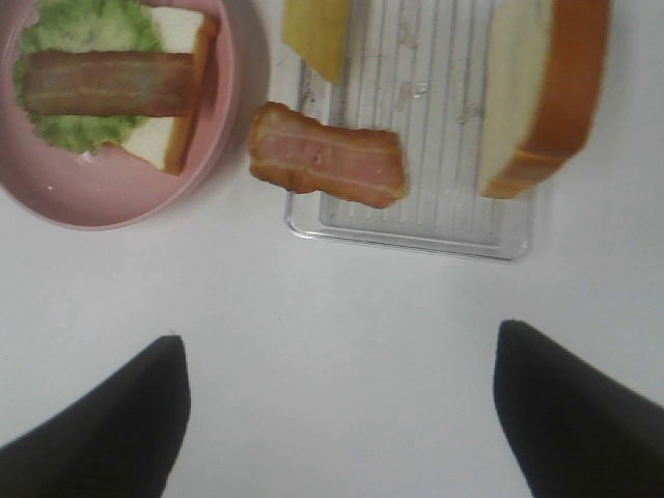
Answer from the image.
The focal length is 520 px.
[request] If the arm is centered on the bacon strip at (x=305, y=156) and needs to be centered on the crust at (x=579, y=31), does it move right or left in the camera view?
A: left B: right
[reply] B: right
[request] In the camera image, the bacon strip is present on which side of the crust: left or right?
A: right B: left
[reply] B: left
